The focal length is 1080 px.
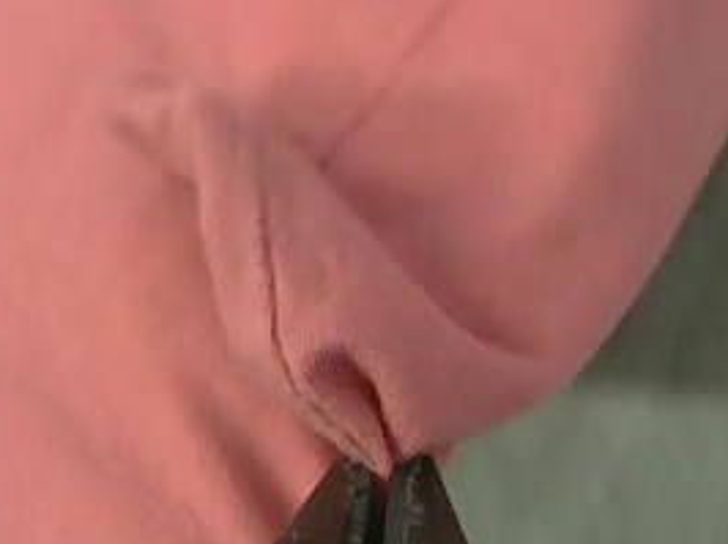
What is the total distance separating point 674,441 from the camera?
339 mm

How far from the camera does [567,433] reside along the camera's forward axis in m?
0.358

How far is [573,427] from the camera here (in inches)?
14.10

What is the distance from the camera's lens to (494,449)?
36.9 centimetres

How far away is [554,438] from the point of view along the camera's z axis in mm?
360
